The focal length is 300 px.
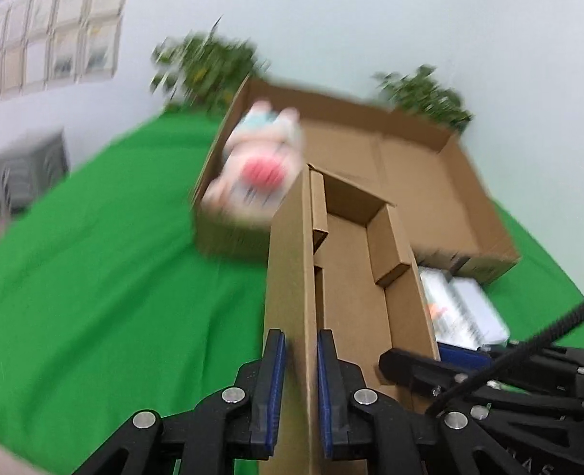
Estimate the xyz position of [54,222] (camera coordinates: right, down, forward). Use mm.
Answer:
(-288, -24, 273)

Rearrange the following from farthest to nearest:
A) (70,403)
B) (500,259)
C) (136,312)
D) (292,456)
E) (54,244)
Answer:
1. (500,259)
2. (54,244)
3. (136,312)
4. (70,403)
5. (292,456)

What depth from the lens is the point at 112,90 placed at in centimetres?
121.2

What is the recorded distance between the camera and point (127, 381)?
160mm

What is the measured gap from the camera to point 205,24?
1.063 meters

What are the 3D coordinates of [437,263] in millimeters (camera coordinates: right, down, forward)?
(181, 30, 334)

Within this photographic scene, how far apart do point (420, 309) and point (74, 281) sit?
0.922ft

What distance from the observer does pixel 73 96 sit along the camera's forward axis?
1.198 m

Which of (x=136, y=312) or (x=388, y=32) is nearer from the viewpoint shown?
(x=136, y=312)

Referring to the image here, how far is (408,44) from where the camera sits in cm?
107.2

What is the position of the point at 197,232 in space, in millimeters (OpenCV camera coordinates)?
(-90, -5, 271)

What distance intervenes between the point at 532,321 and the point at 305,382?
0.432m

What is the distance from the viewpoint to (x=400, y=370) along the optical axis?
14.4cm

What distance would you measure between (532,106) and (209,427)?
1.302m

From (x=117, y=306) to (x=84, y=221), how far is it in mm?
151

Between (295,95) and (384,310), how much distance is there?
0.427 m

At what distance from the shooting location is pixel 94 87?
1.188m

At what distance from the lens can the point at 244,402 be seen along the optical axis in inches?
2.80

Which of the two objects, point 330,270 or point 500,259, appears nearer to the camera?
point 330,270

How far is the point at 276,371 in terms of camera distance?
89 mm

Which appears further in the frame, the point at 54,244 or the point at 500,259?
the point at 500,259

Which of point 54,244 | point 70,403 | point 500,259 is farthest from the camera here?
point 500,259

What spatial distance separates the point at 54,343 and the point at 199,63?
1154 millimetres
